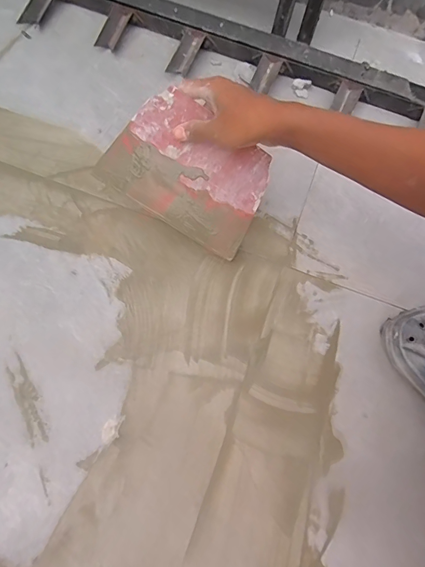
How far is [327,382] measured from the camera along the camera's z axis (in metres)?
0.49

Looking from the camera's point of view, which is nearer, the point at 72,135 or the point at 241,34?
the point at 72,135

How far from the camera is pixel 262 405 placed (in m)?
0.47

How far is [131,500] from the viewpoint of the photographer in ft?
1.40

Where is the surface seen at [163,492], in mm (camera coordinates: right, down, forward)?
(-56, 237, 435)

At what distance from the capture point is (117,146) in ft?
1.53

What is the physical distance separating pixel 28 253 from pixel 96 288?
0.11m

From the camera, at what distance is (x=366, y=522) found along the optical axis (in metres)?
0.43

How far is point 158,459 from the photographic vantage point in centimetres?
44.7

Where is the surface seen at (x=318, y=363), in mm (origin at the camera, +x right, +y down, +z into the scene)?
(138, 104, 499)

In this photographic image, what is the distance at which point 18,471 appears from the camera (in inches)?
16.94

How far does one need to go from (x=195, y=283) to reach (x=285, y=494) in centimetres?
27.9

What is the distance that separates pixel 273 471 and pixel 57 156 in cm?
54.9

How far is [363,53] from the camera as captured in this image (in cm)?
72.9

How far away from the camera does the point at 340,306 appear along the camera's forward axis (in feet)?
1.75

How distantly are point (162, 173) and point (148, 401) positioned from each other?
11.27 inches

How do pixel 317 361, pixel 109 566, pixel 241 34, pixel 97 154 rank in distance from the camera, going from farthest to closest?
1. pixel 241 34
2. pixel 97 154
3. pixel 317 361
4. pixel 109 566

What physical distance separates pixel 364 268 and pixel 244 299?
0.610 feet

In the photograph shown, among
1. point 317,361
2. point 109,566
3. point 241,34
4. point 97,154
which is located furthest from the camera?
point 241,34

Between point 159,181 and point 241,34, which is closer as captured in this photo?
point 159,181

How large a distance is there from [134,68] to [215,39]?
15.6 centimetres

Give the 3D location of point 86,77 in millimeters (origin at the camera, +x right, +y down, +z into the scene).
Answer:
(-222, -363, 660)

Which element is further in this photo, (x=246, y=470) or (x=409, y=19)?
(x=409, y=19)
